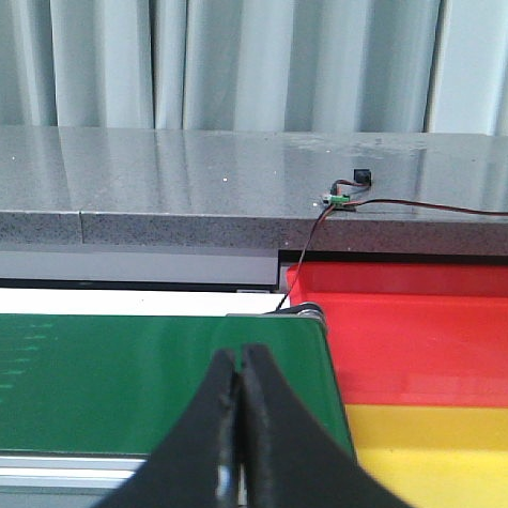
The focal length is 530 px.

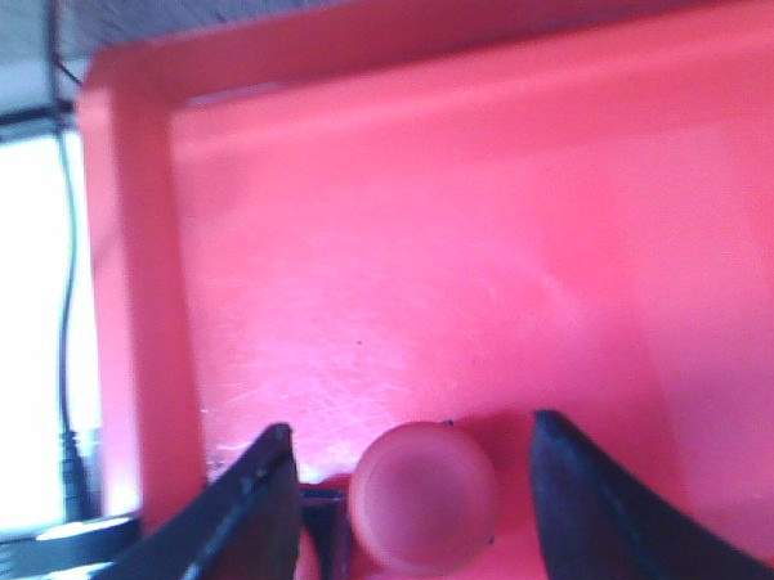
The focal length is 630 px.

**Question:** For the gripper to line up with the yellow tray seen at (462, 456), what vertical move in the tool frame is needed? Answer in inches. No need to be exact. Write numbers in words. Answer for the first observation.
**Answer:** down: eight inches

